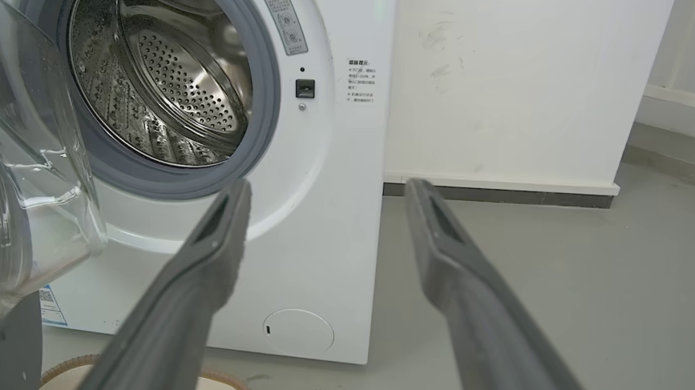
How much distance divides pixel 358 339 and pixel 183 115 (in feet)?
1.97

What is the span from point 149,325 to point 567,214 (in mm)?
1232

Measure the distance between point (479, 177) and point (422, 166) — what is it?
162mm

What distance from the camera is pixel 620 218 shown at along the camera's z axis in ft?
3.65

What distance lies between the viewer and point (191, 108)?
85.6 centimetres

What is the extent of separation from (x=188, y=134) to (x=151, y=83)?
13.5 cm

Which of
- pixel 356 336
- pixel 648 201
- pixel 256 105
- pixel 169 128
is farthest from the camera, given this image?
pixel 648 201

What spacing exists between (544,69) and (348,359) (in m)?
0.80

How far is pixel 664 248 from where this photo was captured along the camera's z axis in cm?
100.2

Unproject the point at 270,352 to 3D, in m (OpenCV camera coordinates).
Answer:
(-0.130, 0.262, 0.667)

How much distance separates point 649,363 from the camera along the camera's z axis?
722 mm

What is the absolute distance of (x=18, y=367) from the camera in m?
0.24

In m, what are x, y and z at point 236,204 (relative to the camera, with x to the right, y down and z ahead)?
(-0.028, 0.002, 0.099)

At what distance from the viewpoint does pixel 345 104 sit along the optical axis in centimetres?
43.5

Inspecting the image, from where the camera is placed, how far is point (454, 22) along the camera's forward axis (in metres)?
0.93

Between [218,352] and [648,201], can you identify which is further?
[648,201]

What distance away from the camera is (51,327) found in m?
0.71

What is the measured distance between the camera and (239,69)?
31.21 inches

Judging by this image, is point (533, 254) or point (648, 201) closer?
point (533, 254)

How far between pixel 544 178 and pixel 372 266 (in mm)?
773

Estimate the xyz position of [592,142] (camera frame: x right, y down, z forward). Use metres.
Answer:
(0.635, -0.137, 1.059)

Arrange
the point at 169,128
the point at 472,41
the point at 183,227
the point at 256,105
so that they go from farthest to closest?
the point at 472,41 > the point at 169,128 > the point at 183,227 > the point at 256,105

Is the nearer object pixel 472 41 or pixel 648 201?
pixel 472 41
